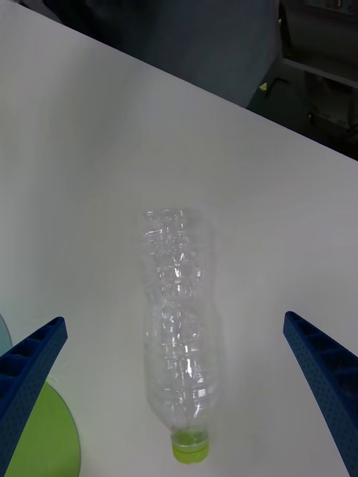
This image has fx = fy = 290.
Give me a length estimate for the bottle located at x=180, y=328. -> 212 mm.
